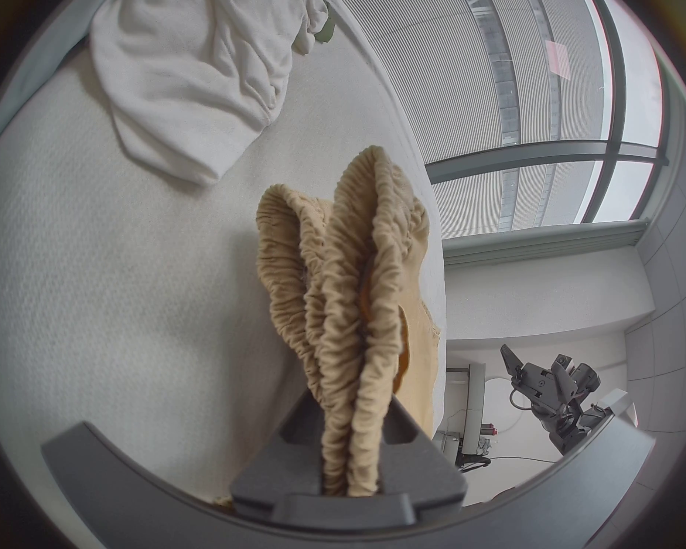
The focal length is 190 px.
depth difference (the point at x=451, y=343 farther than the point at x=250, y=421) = 1.7 m.
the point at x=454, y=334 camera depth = 1.7 m.
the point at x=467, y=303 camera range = 1.7 m.
